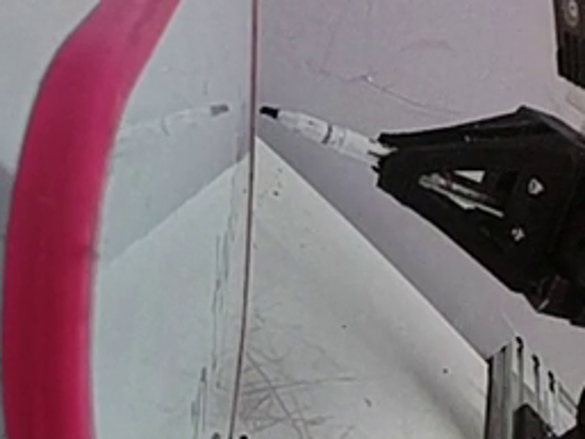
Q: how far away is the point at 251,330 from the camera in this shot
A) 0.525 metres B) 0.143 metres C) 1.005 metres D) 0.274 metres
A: A
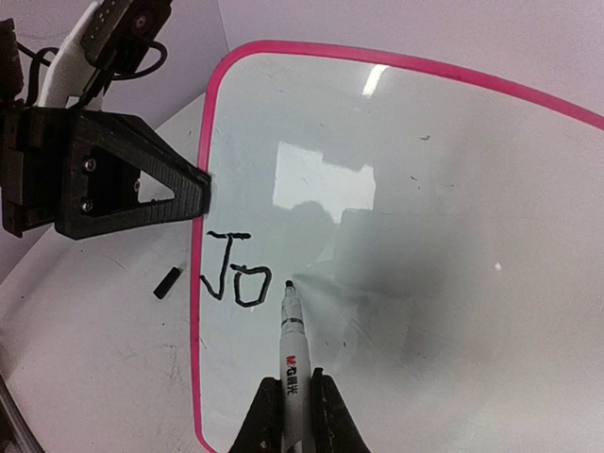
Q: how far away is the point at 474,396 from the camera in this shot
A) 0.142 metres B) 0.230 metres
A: A
